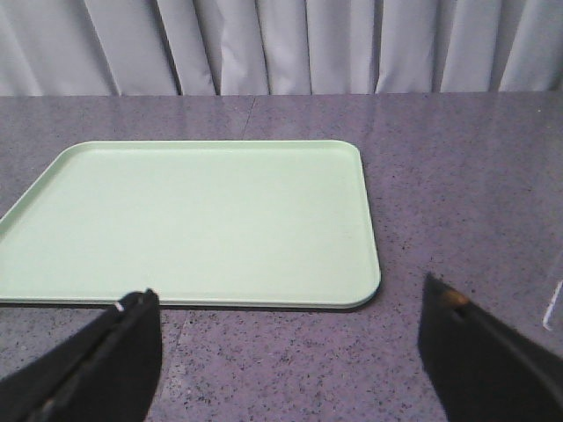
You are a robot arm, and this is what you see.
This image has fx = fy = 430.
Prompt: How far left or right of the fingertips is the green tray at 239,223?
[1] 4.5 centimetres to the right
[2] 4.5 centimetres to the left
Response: [2] 4.5 centimetres to the left

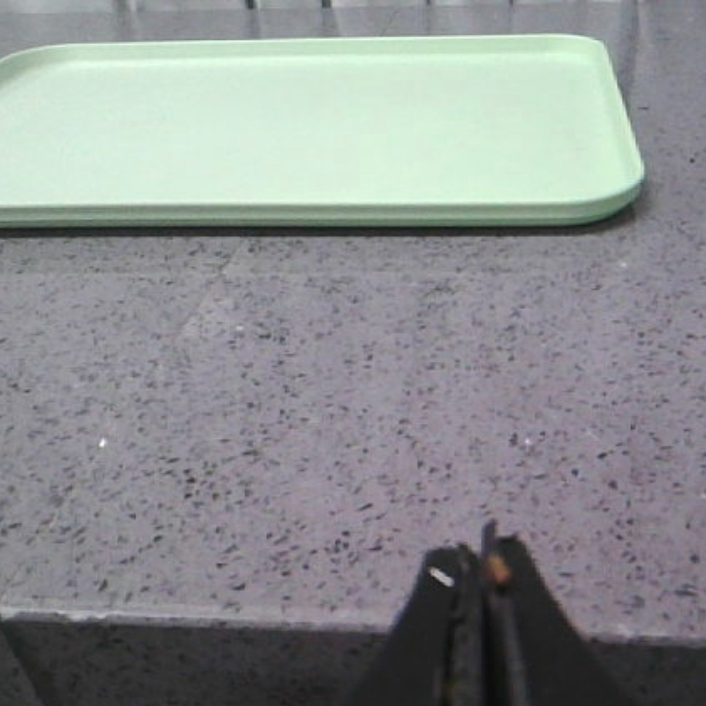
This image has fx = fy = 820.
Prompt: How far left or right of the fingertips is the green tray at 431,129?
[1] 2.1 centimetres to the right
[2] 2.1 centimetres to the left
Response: [2] 2.1 centimetres to the left

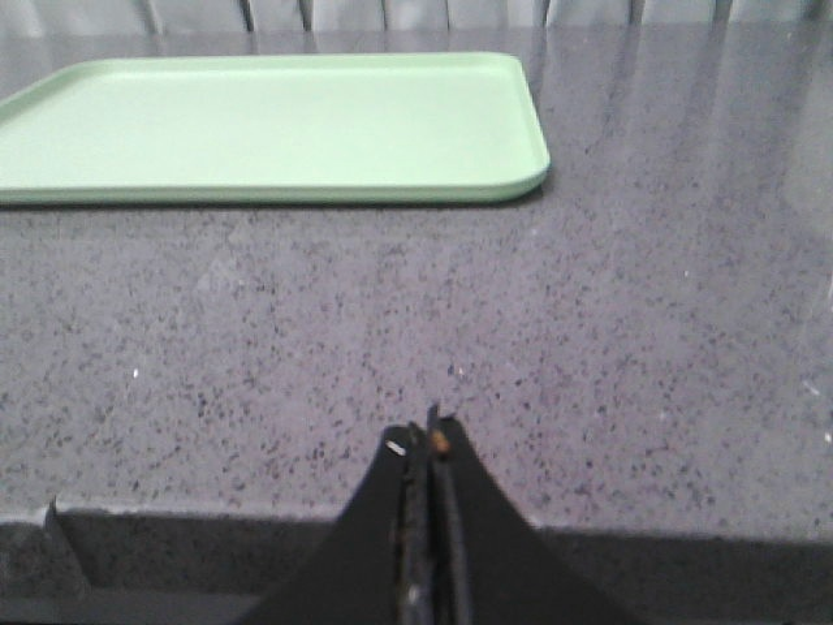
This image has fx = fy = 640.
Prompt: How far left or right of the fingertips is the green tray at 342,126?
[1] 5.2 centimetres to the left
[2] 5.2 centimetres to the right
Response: [1] 5.2 centimetres to the left

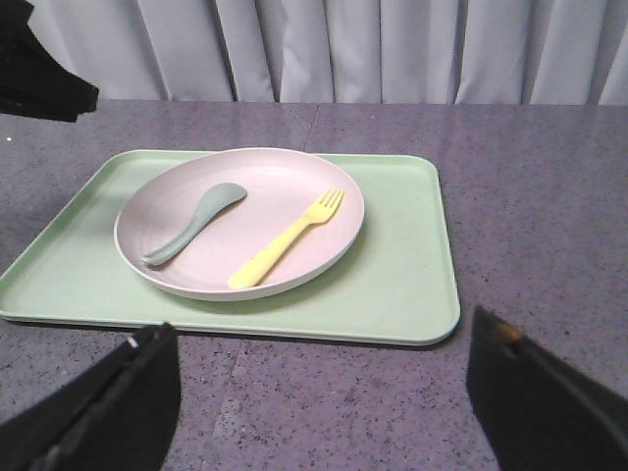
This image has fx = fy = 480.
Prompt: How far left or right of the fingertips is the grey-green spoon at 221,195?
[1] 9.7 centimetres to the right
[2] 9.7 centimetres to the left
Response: [2] 9.7 centimetres to the left

